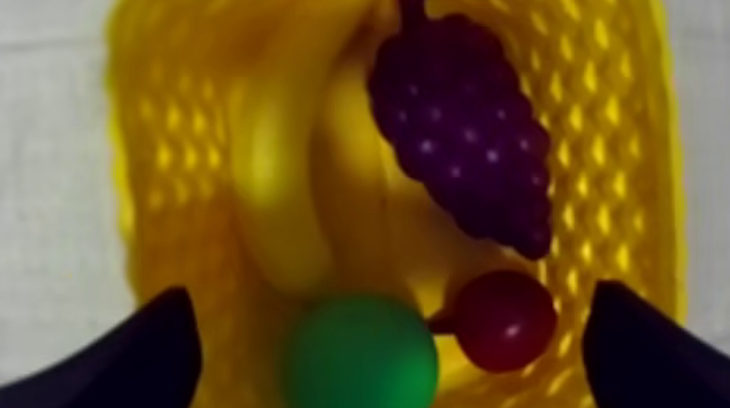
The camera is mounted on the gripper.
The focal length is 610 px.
Q1. Has point (448, 378) got more than 8 in of space between it and the camera? Yes or no?
A1. yes

Q2. If I'm looking through this camera, how far away is the yellow basket at (170, 82)? No need to be exact. Reply in plain English. If something is missing from the image, reply n/a.
A2. Roughly 7 in.

Q3. Estimate the camera's range to point (223, 82). No need to be exact. Reply in plain English.
A3. It's roughly 9 in from the lens.

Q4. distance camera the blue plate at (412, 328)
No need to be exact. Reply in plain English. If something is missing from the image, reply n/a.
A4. n/a

